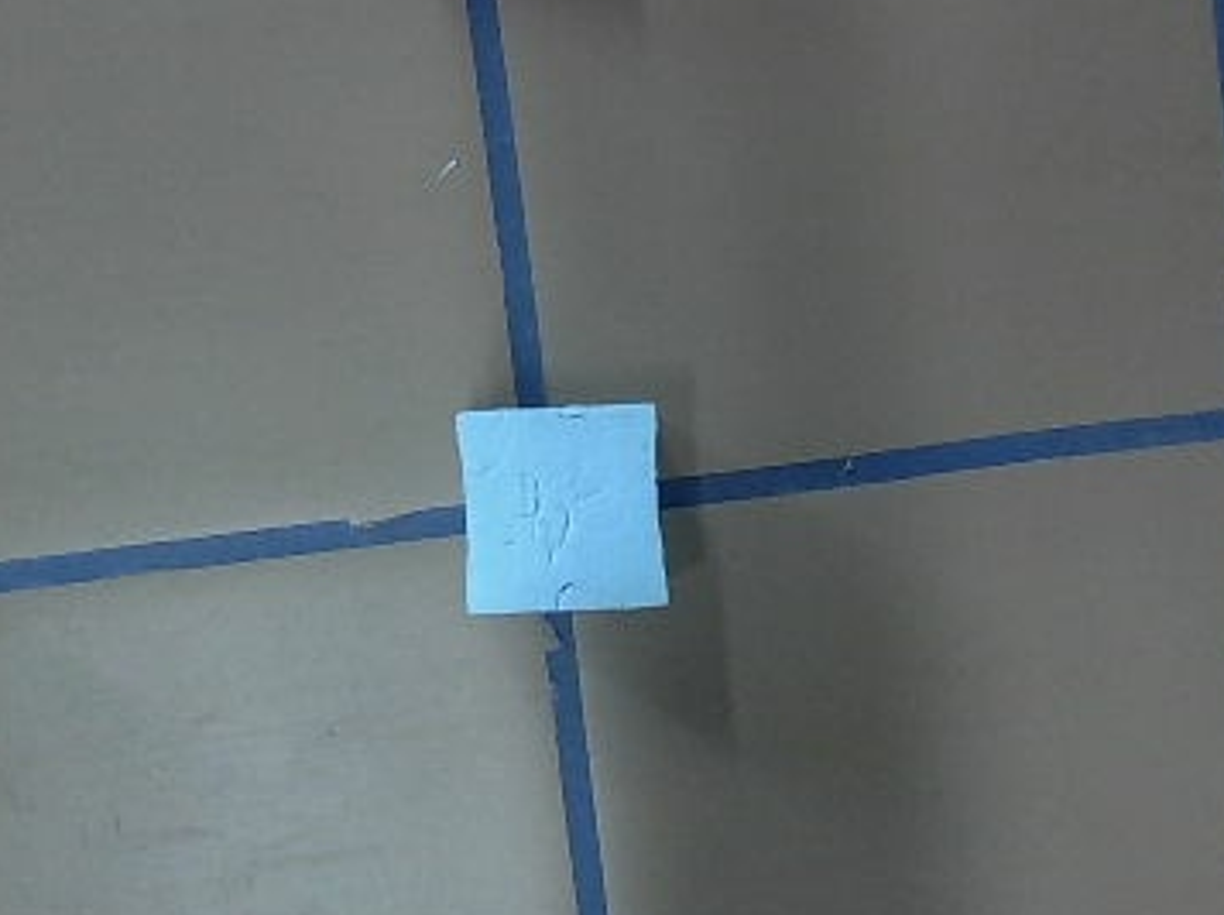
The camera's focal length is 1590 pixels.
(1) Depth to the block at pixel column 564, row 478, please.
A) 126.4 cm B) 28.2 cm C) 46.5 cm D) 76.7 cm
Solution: C
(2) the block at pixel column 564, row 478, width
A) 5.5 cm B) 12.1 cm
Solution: A
